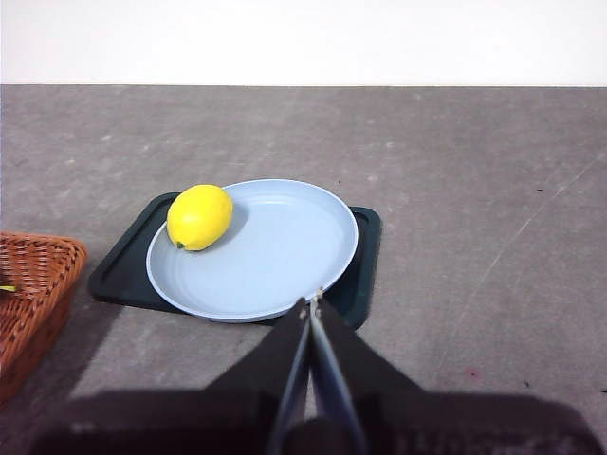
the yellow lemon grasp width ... 2.8 in
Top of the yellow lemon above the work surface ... 2.4 in
